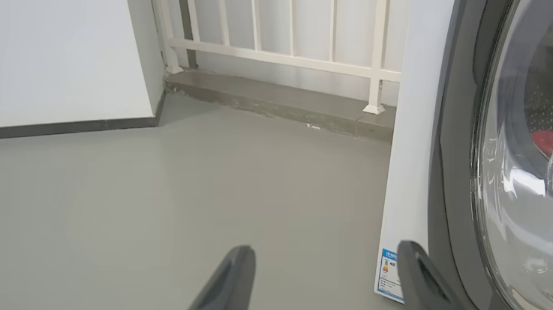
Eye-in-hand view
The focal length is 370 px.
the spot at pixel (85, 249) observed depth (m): 0.87
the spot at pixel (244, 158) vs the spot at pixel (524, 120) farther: spot at pixel (244, 158)
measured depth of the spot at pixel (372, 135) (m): 1.30
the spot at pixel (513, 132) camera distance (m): 0.42
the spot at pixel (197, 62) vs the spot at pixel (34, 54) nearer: spot at pixel (34, 54)
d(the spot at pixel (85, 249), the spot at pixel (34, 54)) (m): 0.87
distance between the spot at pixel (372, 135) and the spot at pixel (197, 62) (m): 0.90
